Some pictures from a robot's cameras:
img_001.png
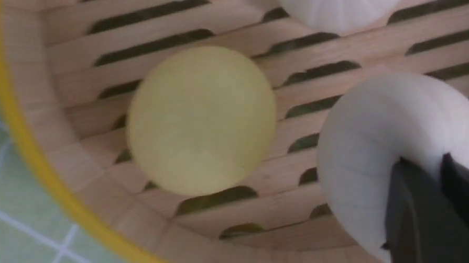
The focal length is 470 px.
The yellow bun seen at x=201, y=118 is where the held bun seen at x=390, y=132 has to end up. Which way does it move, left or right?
Left
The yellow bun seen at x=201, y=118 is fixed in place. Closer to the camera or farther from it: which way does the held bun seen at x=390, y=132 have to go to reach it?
Farther
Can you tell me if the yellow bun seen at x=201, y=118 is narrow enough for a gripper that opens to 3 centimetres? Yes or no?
No
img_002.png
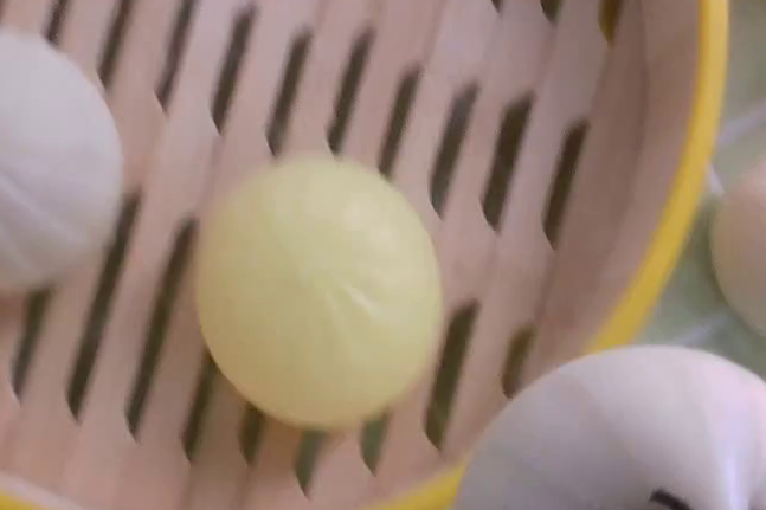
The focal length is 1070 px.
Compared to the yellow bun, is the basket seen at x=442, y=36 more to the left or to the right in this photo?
Right
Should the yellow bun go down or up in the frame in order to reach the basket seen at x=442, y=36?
Up
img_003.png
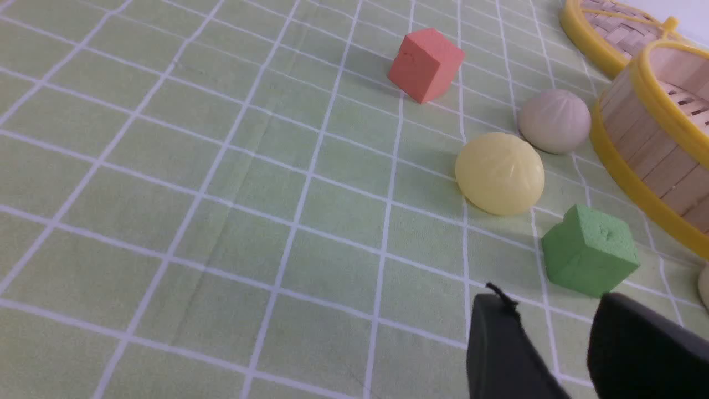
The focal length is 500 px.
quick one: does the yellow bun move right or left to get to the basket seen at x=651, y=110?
Right
